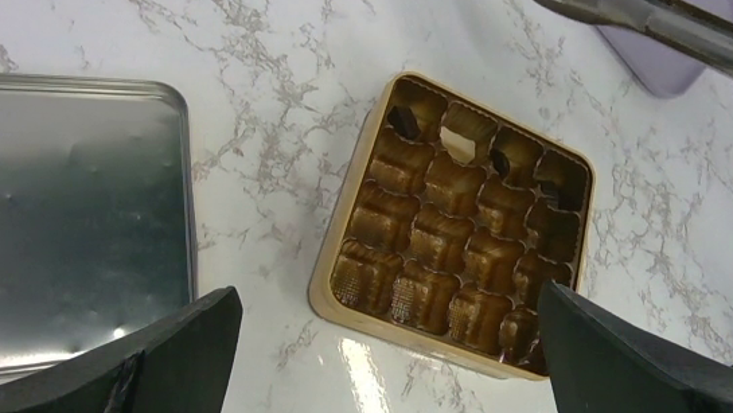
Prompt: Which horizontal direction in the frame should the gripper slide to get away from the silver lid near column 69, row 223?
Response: right

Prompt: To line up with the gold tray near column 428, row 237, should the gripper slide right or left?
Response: right

